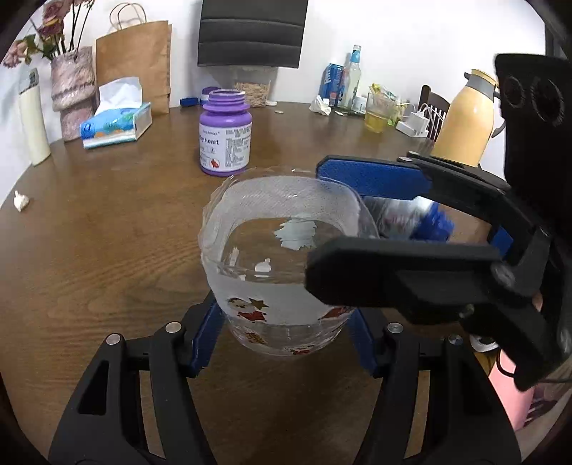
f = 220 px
[INFO] depth at the spot at (x=344, y=362): 4.8 inches
[INFO] the spot at (x=390, y=67) camera depth: 25.7 inches
[INFO] depth offset the spot at (x=136, y=86) relative to the spot at (x=190, y=337): 8.2 inches
